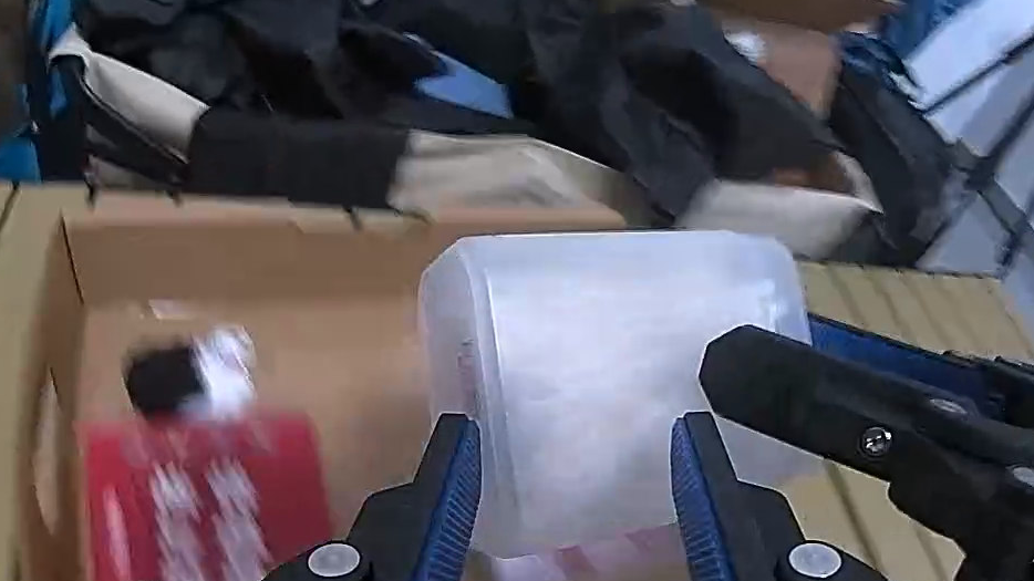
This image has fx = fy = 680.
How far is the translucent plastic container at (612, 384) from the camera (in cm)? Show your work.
Actual size ≈ 6.3 cm
Edges: (601, 234), (643, 530)
Apparent size = √((643 − 601)² + (530 − 234)²) = 299 px
Depth = focal length × actual size / apparent size = 680 × 6.3 / 299 = 14.3 cm
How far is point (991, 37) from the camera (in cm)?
113.8
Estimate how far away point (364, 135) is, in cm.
45.9
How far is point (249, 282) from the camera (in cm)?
32.8
